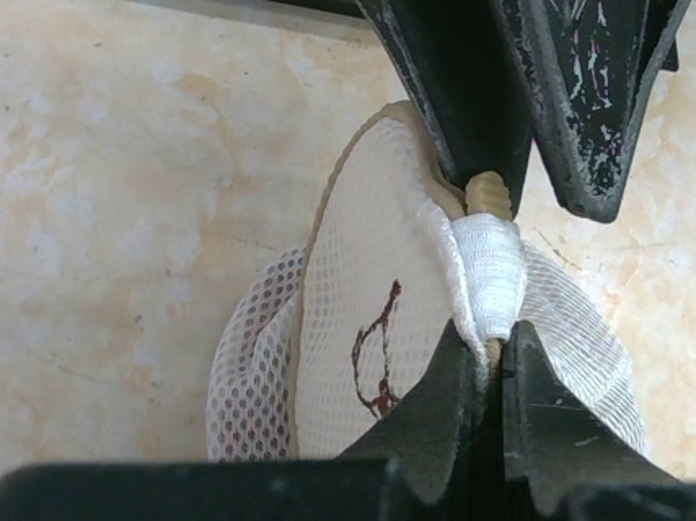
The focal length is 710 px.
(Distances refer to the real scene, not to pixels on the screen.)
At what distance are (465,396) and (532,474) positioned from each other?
0.031 m

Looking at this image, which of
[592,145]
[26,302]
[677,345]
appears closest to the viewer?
[592,145]

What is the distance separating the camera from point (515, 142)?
14.9cm

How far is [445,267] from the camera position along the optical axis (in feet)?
0.444

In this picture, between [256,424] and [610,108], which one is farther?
[256,424]

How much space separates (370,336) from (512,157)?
0.221 feet

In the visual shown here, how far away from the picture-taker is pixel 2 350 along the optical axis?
0.299 m

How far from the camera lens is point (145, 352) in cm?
30.4

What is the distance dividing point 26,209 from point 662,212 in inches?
11.74

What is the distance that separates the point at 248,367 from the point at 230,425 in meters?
0.021

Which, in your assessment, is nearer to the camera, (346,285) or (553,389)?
(553,389)

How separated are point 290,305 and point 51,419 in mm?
101

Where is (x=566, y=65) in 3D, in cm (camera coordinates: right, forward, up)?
(3.5, 11.0, 3.2)

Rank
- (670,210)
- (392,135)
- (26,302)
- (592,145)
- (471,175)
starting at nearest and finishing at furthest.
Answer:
(592,145) < (471,175) < (392,135) < (26,302) < (670,210)

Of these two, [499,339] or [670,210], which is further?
[670,210]

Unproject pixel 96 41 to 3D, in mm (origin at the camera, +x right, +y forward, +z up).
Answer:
(-112, 350, 101)

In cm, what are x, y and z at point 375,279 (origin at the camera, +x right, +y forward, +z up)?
(0.8, 19.4, -0.5)

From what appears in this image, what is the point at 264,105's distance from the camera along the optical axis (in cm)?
34.9

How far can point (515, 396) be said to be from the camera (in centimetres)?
9.9

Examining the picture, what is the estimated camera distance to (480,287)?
0.128m

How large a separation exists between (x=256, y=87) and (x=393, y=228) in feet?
0.625

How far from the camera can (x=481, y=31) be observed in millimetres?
143

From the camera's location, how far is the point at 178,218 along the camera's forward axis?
32.5 centimetres
